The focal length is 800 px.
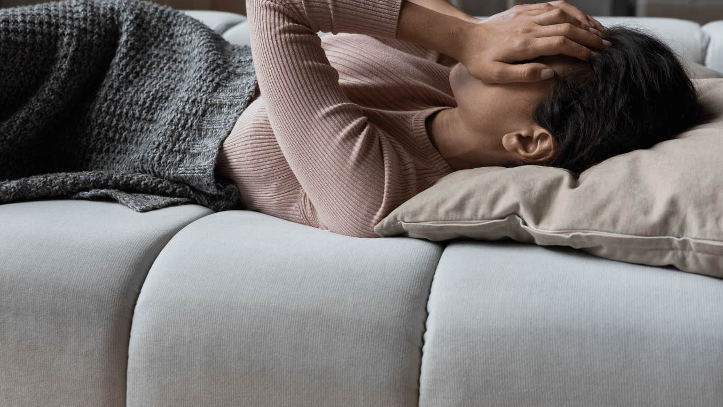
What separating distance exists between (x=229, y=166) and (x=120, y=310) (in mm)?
362

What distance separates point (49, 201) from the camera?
4.15ft

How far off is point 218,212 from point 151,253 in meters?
0.21

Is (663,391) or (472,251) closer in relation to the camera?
(663,391)

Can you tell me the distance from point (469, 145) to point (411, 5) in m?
0.24

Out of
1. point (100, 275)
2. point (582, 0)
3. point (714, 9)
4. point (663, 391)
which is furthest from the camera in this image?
point (582, 0)

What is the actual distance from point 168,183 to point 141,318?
353 mm

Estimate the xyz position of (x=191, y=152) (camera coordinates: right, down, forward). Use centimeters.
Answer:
(-28, -8, 131)

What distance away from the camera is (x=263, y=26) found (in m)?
1.14

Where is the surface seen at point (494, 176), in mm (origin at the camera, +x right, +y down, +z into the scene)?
(176, -36, 1058)

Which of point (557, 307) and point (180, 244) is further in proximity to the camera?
point (180, 244)

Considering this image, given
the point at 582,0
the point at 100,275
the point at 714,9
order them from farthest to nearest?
the point at 582,0 > the point at 714,9 > the point at 100,275

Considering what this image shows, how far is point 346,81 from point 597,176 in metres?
0.47

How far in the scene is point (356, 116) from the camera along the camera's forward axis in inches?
43.8

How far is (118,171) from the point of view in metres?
1.32

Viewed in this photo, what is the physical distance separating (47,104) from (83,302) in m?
0.48

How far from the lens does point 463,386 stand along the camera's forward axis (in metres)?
0.89

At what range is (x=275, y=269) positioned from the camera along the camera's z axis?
3.24 ft

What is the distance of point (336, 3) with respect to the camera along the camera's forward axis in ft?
3.87

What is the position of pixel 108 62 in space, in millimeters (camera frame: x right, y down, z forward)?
(-447, -249, 1422)

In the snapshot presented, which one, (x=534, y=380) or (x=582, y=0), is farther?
(x=582, y=0)

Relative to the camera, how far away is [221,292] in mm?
971

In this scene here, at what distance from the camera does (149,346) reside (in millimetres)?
979
